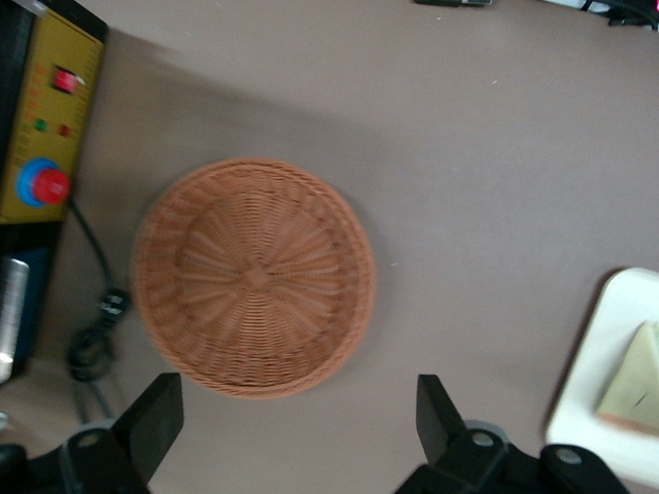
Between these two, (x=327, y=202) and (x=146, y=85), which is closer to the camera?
(x=327, y=202)

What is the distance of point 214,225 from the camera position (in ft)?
1.684

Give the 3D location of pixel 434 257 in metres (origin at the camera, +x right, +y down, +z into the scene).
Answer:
(0.132, 0.007, 0.517)

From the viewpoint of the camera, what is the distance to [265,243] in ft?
1.673

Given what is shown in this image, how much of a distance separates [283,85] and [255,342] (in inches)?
13.08

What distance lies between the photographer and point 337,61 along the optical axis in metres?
0.496

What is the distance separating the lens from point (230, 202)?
0.507 meters

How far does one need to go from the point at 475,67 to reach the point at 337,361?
1.300ft

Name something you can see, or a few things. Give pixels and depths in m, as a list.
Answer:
- sandwich [633, 380]: 0.515 m

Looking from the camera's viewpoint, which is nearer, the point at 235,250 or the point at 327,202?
the point at 327,202

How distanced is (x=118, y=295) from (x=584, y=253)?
0.608m

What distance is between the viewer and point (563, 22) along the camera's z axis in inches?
18.72

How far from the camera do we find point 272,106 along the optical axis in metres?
0.507

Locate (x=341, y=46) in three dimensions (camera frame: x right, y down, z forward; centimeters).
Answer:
(1.1, -25.5, 49.4)

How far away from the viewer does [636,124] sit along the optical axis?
484mm

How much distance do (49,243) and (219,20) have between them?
36.2cm

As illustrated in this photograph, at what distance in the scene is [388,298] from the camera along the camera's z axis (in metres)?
0.527
